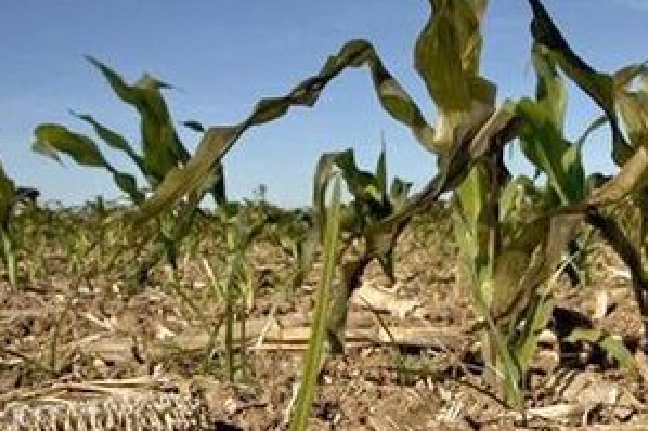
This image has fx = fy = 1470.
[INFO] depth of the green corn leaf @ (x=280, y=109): 805 millimetres
